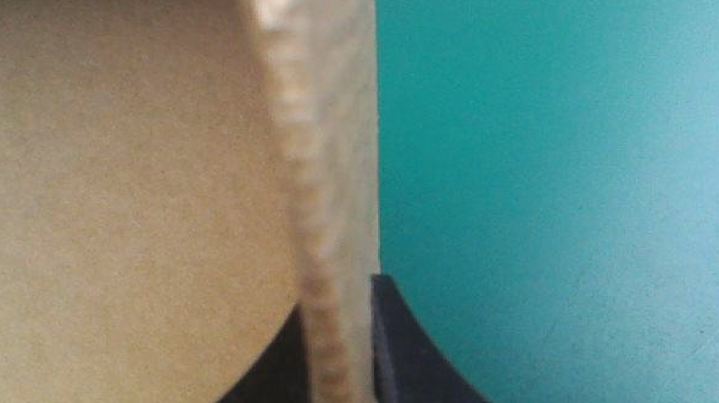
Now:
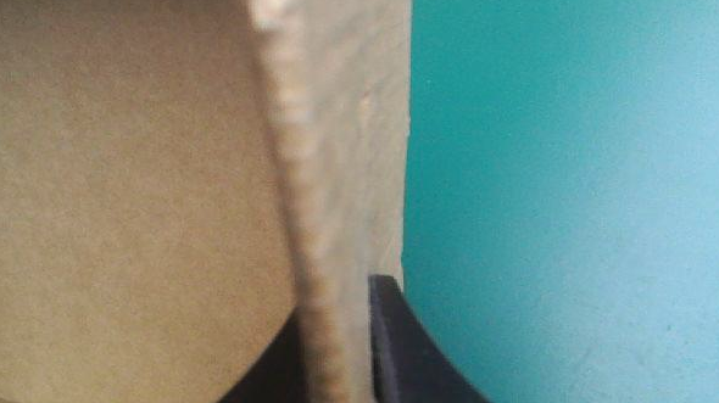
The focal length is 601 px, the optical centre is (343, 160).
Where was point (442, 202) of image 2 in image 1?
[423, 153]
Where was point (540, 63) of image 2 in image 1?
[482, 48]
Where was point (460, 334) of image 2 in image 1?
[441, 236]
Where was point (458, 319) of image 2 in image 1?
[440, 227]
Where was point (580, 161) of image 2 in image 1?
[513, 109]
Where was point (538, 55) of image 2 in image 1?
[480, 42]
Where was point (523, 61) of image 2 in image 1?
[470, 48]
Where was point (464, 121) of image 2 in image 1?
[434, 96]
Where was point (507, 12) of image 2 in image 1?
[457, 16]
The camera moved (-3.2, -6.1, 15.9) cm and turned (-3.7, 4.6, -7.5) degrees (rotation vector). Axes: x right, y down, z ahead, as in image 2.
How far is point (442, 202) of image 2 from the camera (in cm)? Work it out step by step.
In image 1: (423, 153)
Lens distortion: small
Without the rotation = (423, 153) rotated by (3.7, -4.6, 7.5) degrees = (377, 122)
Disparity in y = 122 − 202 = -80 px
Pixels from centre = 122 − 160 = -38 px
Depth = (focal length × move down − pixels from centre × move ahead) / disparity = (601 × (-6.1) − (-38) × 15.9) / (-80) = (-3666.1 − (-604.2)) / (-80) = -3061.9 / (-80) = 38.3 cm
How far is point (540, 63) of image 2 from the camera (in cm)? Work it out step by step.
In image 1: (482, 48)
Lens distortion: small
Without the rotation = (482, 48) rotated by (3.7, -4.6, 7.5) degrees = (449, 26)
Disparity in x = 449 − 540 = -91 px
Pixels from centre = 449 − 343 = 106 px
Depth = (focal length × move right − pixels from centre × move ahead) / disparity = (601 × (-3.2) − 106 × 15.9) / (-91) = (-1923.2 − 1685.4) / (-91) = -3608.6 / (-91) = 39.7 cm
